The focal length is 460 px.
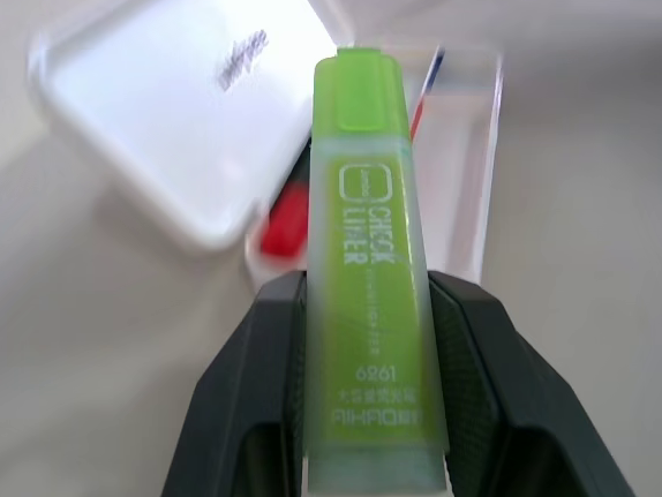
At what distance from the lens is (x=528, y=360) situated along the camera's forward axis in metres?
0.06

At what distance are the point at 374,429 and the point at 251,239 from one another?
0.401 feet

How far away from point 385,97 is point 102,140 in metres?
0.10

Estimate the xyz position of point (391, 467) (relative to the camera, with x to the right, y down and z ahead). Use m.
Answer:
(0.010, 0.035, 0.071)

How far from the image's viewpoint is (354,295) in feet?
0.28

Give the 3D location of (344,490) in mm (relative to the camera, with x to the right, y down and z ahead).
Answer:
(2, 39, 73)

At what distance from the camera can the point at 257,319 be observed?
0.07 m

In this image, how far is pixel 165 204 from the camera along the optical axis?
16.3 cm

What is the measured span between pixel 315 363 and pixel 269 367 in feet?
0.05

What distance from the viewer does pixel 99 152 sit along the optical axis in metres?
0.15

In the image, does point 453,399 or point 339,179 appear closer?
point 453,399

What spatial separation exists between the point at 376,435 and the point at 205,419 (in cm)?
2.9

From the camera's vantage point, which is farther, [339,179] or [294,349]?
[339,179]

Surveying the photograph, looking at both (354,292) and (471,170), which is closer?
(354,292)

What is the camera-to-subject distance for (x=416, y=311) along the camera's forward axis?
82mm

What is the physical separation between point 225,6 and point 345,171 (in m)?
0.14

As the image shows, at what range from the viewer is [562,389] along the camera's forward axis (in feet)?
0.20

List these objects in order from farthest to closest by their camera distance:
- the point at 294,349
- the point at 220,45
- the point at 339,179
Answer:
the point at 220,45, the point at 339,179, the point at 294,349

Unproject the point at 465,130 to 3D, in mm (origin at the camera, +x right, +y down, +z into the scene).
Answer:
(70, -61, 237)

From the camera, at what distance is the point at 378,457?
7.2cm

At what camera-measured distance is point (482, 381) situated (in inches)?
2.37

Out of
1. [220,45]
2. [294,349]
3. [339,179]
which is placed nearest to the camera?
[294,349]
